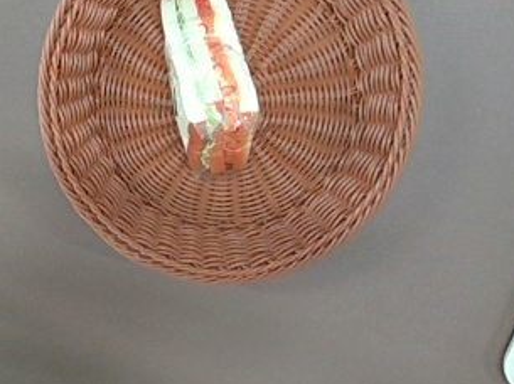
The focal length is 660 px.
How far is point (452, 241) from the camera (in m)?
0.578
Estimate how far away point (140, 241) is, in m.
0.549
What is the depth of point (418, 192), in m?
0.567
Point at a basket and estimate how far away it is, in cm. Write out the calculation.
Position in the image: (322, 19)
Edges: (39, 87), (420, 87)
Size in the image = 420 − 39 = 381 px
Physical size ≈ 29.0 cm
Distance = focal length × physical size ÷ size in the image = 660 × 29.0 ÷ 381 = 50.2 cm
